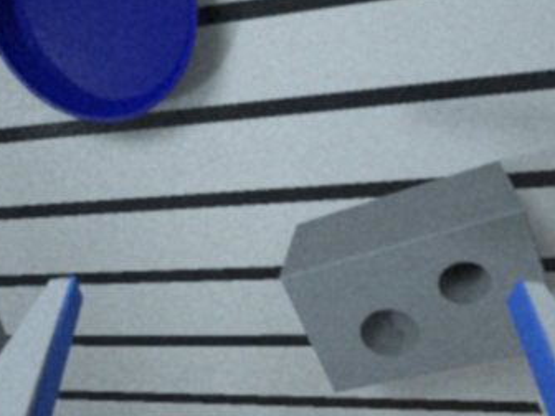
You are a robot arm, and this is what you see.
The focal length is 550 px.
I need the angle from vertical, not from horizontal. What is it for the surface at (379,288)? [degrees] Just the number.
90
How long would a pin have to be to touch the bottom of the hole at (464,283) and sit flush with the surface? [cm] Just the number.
2
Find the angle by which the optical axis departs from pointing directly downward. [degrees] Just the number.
27
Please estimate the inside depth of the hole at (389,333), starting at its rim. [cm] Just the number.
1
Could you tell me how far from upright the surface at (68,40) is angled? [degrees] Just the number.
90
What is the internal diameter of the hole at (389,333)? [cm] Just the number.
2
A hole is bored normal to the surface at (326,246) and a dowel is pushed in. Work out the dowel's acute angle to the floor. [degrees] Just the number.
0
